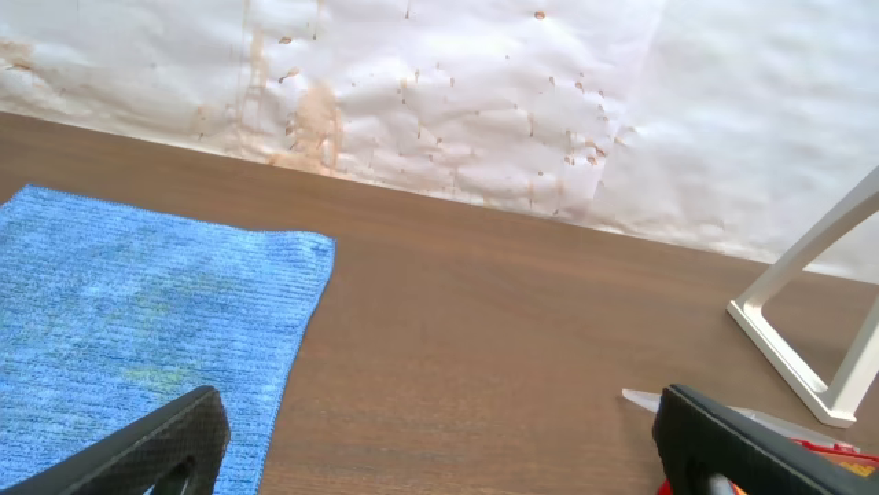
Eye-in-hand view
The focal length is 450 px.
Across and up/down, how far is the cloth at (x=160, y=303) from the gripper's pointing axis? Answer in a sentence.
You'd move 8.6 inches left and 4.4 inches down.
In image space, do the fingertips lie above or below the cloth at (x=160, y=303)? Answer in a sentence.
The fingertips appear below the cloth at (x=160, y=303) in the picture.
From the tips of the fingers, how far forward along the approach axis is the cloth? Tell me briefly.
Roughly 7.7 inches ahead of the tips.
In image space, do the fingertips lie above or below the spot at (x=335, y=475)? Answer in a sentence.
The fingertips appear above the spot at (x=335, y=475) in the photo.
